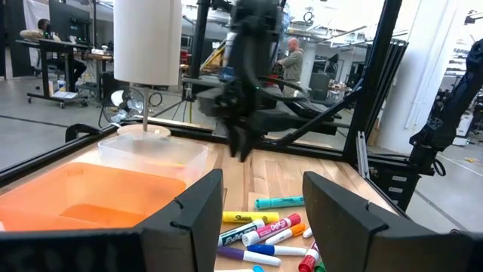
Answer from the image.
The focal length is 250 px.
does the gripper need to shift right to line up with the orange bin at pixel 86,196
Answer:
no
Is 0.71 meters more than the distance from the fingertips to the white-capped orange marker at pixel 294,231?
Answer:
yes
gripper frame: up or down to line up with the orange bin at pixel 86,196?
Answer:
In the gripper's own frame, pointing straight at the orange bin at pixel 86,196 requires the gripper to move down.
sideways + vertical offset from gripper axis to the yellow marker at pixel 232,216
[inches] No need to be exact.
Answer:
The alignment correction needed for the yellow marker at pixel 232,216 in the end effector's frame is 1 inch to the left and 7 inches down.
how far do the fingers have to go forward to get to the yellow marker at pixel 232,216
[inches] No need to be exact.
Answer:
Along the tool axis, the yellow marker at pixel 232,216 sits beyond the tool tip by 8 inches.
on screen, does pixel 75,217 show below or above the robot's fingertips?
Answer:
Pixel 75,217 appears below the robot's fingertips in the image.
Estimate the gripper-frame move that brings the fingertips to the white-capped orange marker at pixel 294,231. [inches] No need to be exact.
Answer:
In the end effector's own frame, reaching the white-capped orange marker at pixel 294,231 takes a move of 3 inches to the right, 8 inches down and 8 inches forward.
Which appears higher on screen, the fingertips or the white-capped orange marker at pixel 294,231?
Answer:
In the 2D image, the fingertips appear higher than the white-capped orange marker at pixel 294,231.
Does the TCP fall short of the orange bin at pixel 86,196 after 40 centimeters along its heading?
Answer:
no
